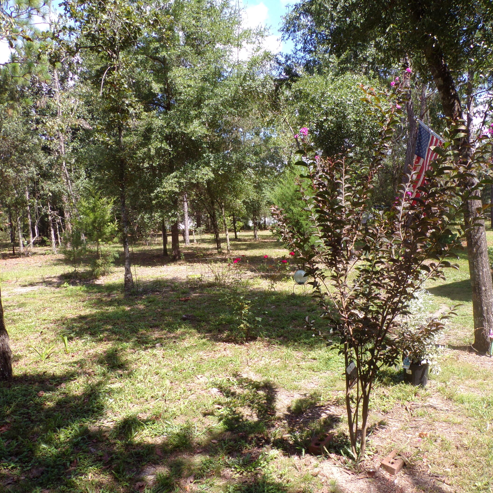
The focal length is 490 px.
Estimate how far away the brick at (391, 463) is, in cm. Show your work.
Opposite edges: (398, 451), (382, 468)
Actual span ~ 12.6 cm
Apparent span = sqrt((398 - 382)**2 + (468 - 451)**2) = 23 px
Distance = focal length * actual span / apparent span = 490 * 12.6 / 23 = 268.4 cm
